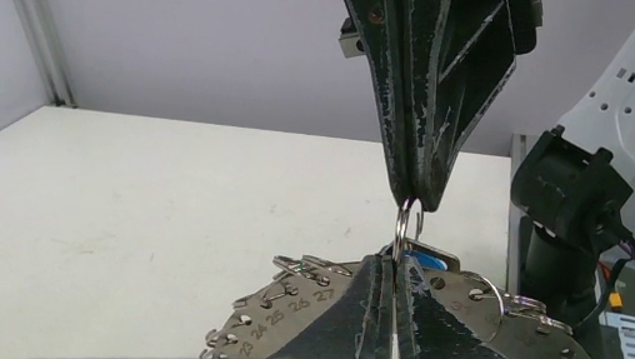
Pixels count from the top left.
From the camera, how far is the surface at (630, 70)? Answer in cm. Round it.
approx. 40 centimetres

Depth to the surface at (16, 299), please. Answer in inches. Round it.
approx. 21 inches

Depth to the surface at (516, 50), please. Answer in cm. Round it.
approx. 19 centimetres

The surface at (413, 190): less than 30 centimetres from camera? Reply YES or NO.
YES

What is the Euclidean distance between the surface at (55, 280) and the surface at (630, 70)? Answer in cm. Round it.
approx. 54 centimetres

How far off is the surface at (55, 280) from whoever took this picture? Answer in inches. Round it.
approx. 21 inches

